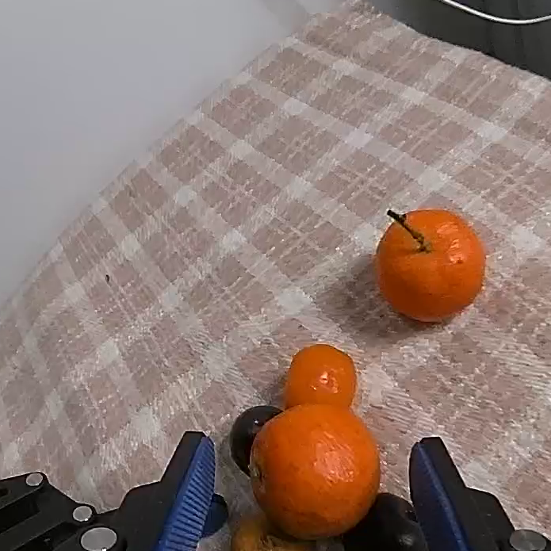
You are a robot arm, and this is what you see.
distance from camera to the dark fruit at [239, 432]? (in cm) Round it.

15 cm.

Test: the orange at [314, 457] width greater than 7.3 cm?

No.

What's the 3D distance the orange at [314, 457] to the dark fruit at [239, 432]? (in cm) Round it.

4 cm.

